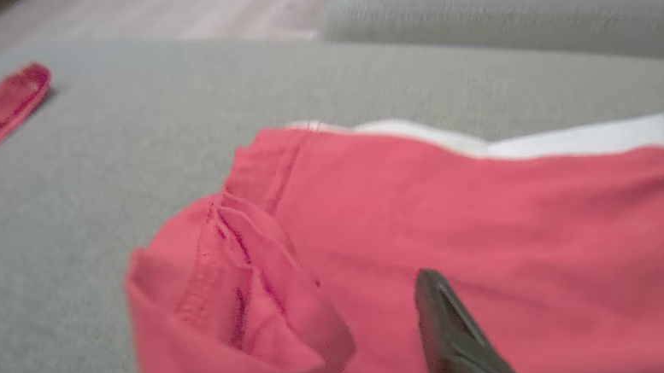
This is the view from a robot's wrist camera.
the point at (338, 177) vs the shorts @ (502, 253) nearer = shorts @ (502, 253)
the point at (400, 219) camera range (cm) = 14.6
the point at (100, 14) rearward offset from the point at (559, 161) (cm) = 144.7
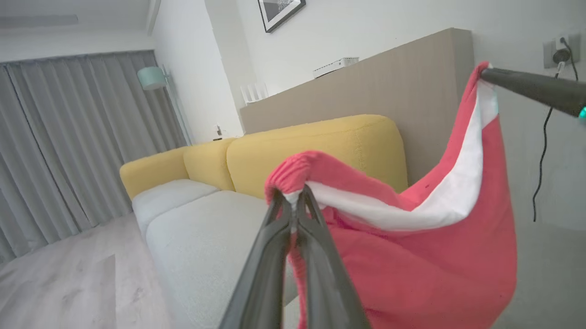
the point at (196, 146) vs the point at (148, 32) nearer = point at (196, 146)
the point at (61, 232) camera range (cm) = 254.1
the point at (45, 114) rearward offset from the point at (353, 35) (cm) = 123.5
